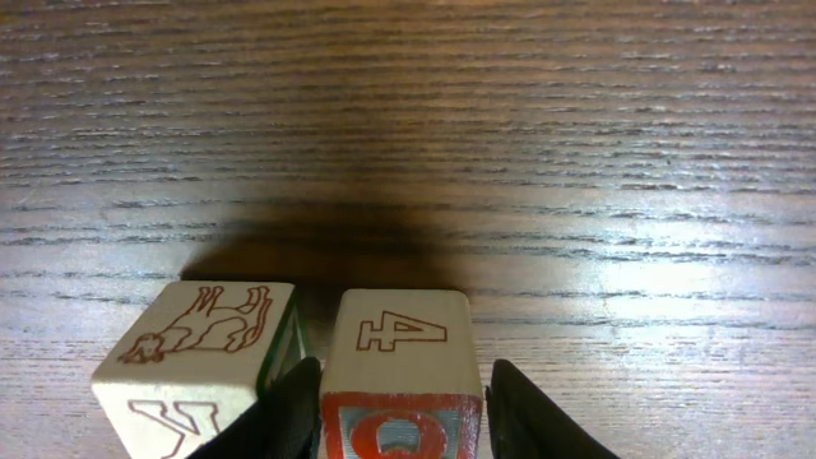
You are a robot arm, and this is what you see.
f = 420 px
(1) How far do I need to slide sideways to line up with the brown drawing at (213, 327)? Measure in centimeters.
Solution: Left: 3.9 cm
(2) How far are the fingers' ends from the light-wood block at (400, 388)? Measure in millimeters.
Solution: Approx. 23 mm
